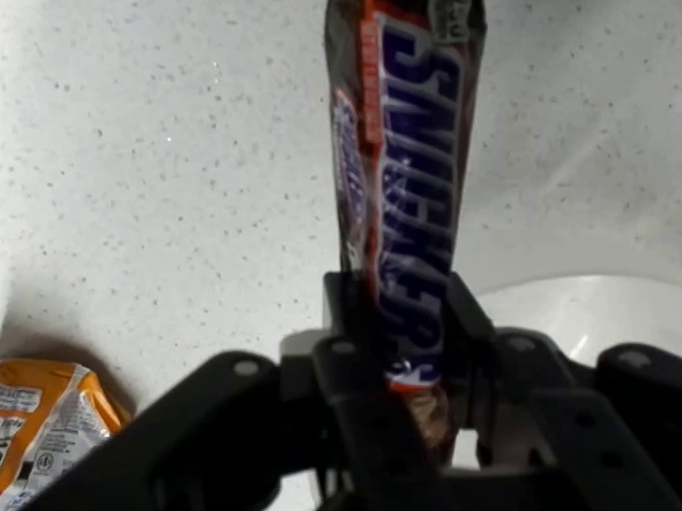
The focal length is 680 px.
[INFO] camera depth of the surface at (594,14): 29 centimetres
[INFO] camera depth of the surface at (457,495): 9 centimetres
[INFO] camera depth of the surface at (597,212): 34 centimetres
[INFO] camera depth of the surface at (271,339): 36 centimetres
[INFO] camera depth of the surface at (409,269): 14 centimetres
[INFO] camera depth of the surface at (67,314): 33 centimetres
